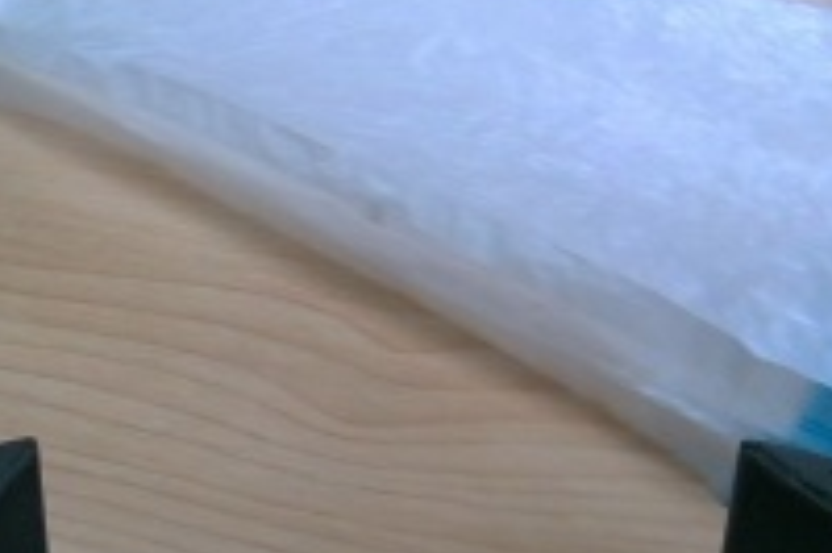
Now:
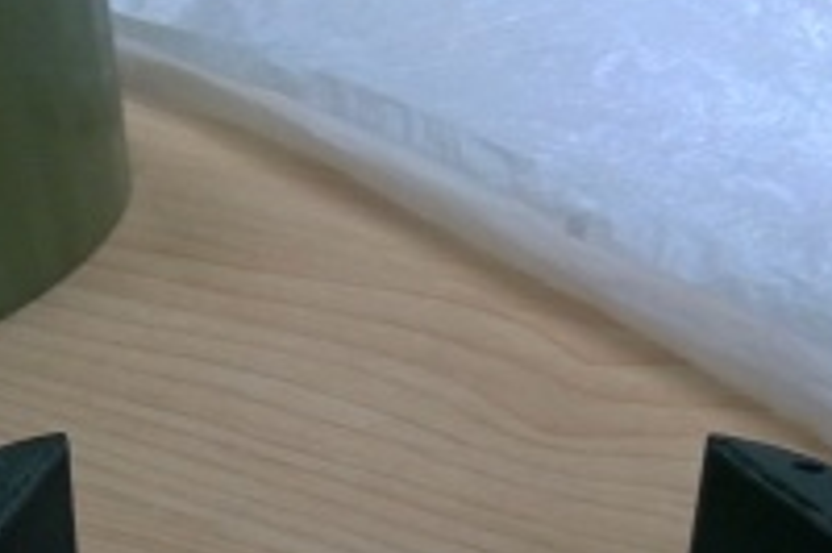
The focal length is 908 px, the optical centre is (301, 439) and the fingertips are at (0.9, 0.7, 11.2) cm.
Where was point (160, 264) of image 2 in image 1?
out of view
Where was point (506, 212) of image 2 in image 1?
[309, 199]
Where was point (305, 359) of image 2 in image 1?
[106, 361]
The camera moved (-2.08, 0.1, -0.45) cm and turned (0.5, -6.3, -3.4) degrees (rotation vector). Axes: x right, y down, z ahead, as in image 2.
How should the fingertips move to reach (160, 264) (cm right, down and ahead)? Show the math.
Same point in image 1: out of view, so can't triangulate
Depth by eye ≈ 24.5 cm
Right of the camera = (x - centre x) × depth / focal length = (160 - 301) × 24.5 / 908 = -3.8 cm
Down from the camera = (y - centre y) × depth / focal length = (264 - 439) × 24.5 / 908 = -4.7 cm
From the fingertips = (right, down, depth) - fingertips = (-3.8, -4.7, 24.5) - (0.9, 0.7, 11.2) = (-4.7, -5.4, 13.3) cm
Would the fingertips close on that exact spot? no
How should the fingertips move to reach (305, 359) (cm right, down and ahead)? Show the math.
Same point in image 1: (106, 361)
Lens distortion: small
Corrected for the turn = (106, 361) rotated by (-0.5, 6.3, 3.4) degrees = (213, 362)
Shift in x = 213 - 305 = -92 px
Pixels from centre = 213 - 301 = -88 px
Depth = (focal length × move right - pixels from centre × move ahead) / shift = (908 × (-2.08) - (-88) × (-0.45)) / (-92) = (-1888.64 - 39.6) / (-92) = -1928.24 / (-92) = 21.0 cm
Right of the camera = (x - centre x) × depth / focal length = (305 - 301) × 21.0 / 908 = 0.1 cm
Down from the camera = (y - centre y) × depth / focal length = (359 - 439) × 21.0 / 908 = -1.9 cm
From the fingertips = (right, down, depth) - fingertips = (0.1, -1.9, 21.0) - (0.9, 0.7, 11.2) = (-0.8, -2.6, 9.8) cm
Would the fingertips close on that exact spot? no
